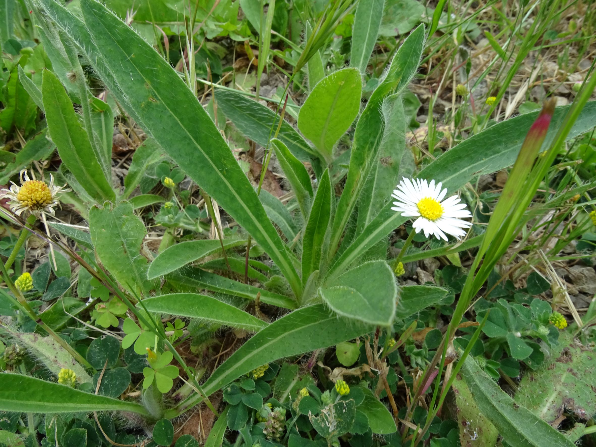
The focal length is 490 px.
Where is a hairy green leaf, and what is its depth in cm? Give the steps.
Location: (73, 140)
Edge pixels: (43, 71), (102, 201)
Apparent size = √((102 - 43)² + (201 - 71)²) = 143 px
Real size ≈ 4.6 cm
Depth = focal length × real size / apparent size = 490 × 4.6 / 143 = 15.8 cm
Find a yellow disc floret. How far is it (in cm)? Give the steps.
Location: (34, 195)
Edge pixels: (18, 192), (52, 198)
Apparent size = √((52 - 18)² + (198 - 192)²) = 35 px
Real size ≈ 1.1 cm
Depth = focal length × real size / apparent size = 490 × 1.1 / 35 = 15.4 cm
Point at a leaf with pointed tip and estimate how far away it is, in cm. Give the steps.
Location: (204, 310)
Edge pixels: (145, 298), (266, 323)
Apparent size = √((266 - 145)² + (323 - 298)²) = 124 px
Real size ≈ 3.3 cm
Depth = focal length × real size / apparent size = 490 × 3.3 / 124 = 13.0 cm
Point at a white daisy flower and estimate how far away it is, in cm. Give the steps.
Location: (431, 208)
Edge pixels: (395, 186), (468, 228)
Apparent size = √((468 - 395)² + (228 - 186)²) = 84 px
Real size ≈ 2.4 cm
Depth = focal length × real size / apparent size = 490 × 2.4 / 84 = 14.0 cm
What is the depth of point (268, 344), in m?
0.138
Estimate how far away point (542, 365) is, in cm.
15.5
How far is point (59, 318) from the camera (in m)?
0.161
